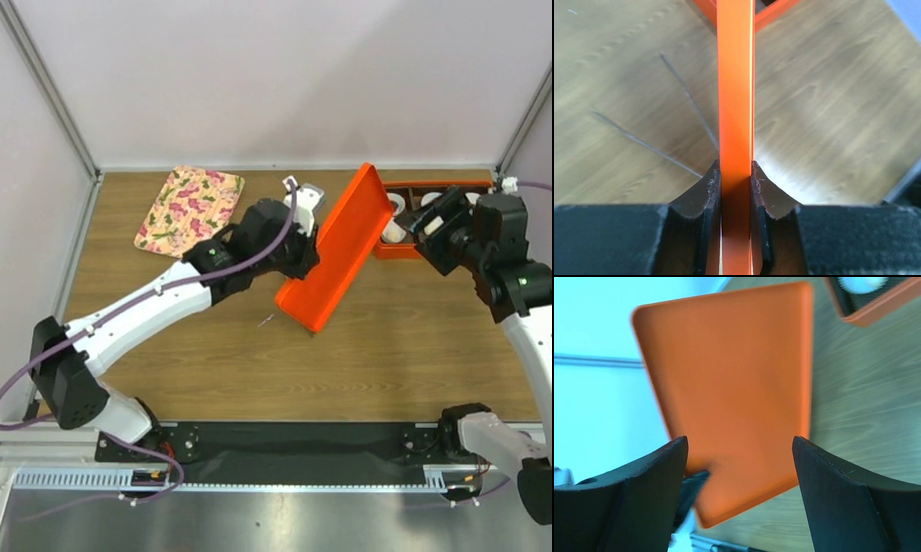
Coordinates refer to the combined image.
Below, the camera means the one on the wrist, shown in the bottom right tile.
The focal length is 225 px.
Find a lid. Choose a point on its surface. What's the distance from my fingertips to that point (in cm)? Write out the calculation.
Where the fingertips would meet: at (738, 441), depth ≈ 14.9 cm
Lid: at (731, 375), depth ≈ 27.7 cm
Ahead = object depth − fingertip depth = 27.7 − 14.9 = 12.8 cm
Right of the fingertips ≈ -1.0 cm
Down from the fingertips ≈ -6.7 cm
Distance = √(ahead² + right² + down²) = √(12.8² + (-1.0)² + (-6.7)²) = 14.5 cm
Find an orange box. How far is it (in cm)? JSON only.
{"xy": [875, 305], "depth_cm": 30.7}
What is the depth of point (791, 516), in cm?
50.8
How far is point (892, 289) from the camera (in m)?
0.299
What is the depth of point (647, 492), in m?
0.075
